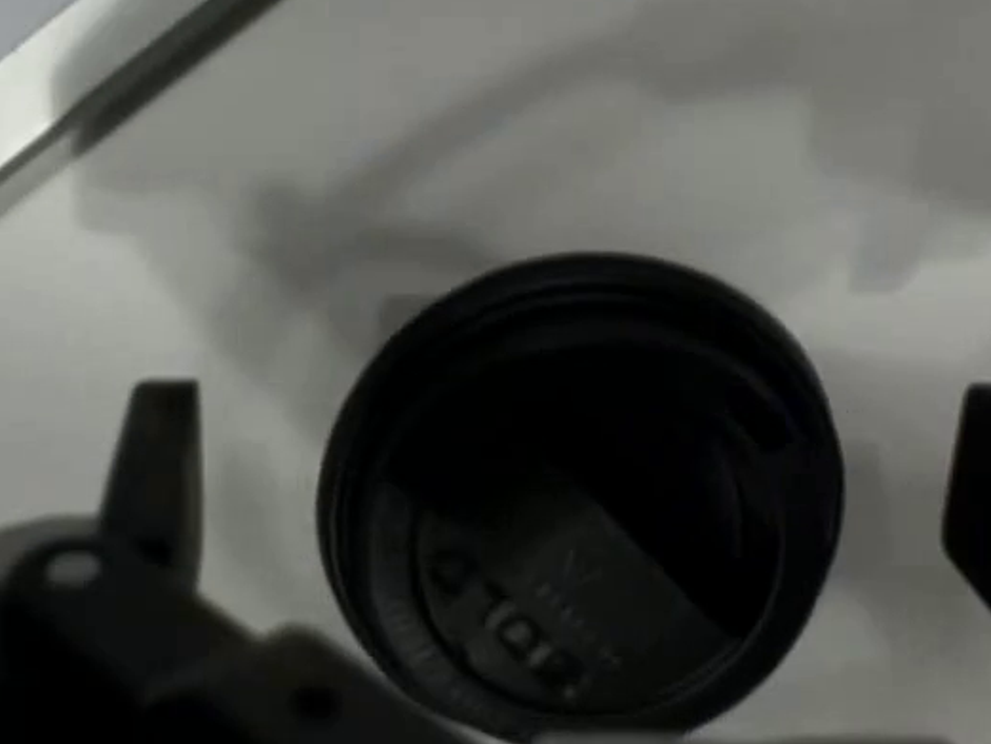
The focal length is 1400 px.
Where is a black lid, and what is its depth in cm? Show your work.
Location: (581, 459)
Edge pixels: (320, 514), (840, 477)
Size in the image = sqrt((840 - 320)^2 + (514 - 477)^2) = 521 px
True size: about 7.7 cm
Depth = focal length * true size / size in the image = 1400 * 7.7 / 521 = 20.7 cm
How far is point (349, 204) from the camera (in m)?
0.211
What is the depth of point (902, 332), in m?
0.213
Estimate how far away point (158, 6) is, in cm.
19.6
